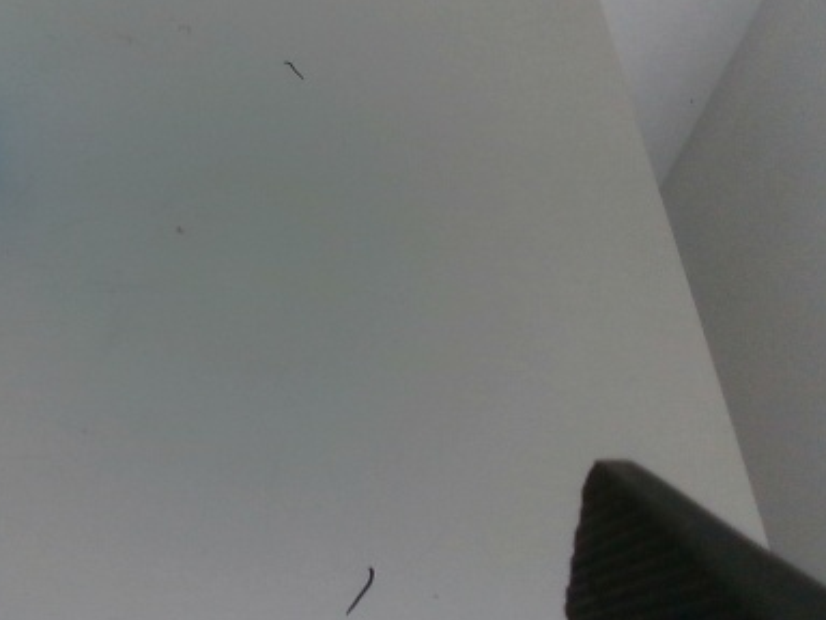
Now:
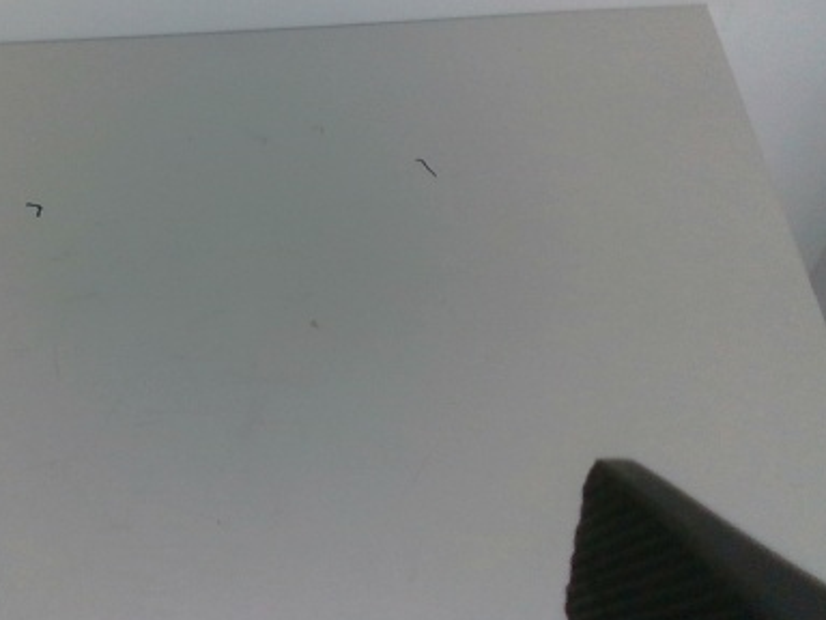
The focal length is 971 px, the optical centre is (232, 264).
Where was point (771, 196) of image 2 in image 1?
[621, 105]
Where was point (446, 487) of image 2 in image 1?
[303, 395]
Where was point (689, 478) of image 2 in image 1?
[531, 380]
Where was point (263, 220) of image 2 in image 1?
[127, 128]
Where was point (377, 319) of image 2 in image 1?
[240, 230]
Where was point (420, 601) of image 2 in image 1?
[275, 505]
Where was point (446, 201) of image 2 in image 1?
[311, 108]
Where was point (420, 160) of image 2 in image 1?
[287, 66]
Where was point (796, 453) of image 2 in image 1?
[630, 353]
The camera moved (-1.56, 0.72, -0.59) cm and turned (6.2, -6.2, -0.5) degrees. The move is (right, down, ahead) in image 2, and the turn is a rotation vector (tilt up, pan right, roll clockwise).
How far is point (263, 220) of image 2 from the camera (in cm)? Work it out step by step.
Same point in image 1: (127, 128)
Lens distortion: small
Without the rotation = (127, 128) rotated by (-6.2, 6.2, 0.5) degrees = (234, 234)
Shift in x = 234 − 263 = -29 px
Pixels from centre = 234 − 232 = 2 px
Depth = (focal length × move right − pixels from centre × move ahead) / shift = (971 × (-1.56) − 2 × (-0.59)) / (-29) = (-1514.76 − (-1.18)) / (-29) = -1513.58 / (-29) = 52.2 cm
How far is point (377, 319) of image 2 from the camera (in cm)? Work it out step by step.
Same point in image 1: (240, 230)
Lens distortion: small
Without the rotation = (240, 230) rotated by (-6.2, 6.2, 0.5) degrees = (346, 336)
Shift in x = 346 − 377 = -31 px
Pixels from centre = 346 − 232 = 114 px
Depth = (focal length × move right − pixels from centre × move ahead) / shift = (971 × (-1.56) − 114 × (-0.59)) / (-31) = (-1514.76 − (-67.26)) / (-31) = -1447.5 / (-31) = 46.7 cm
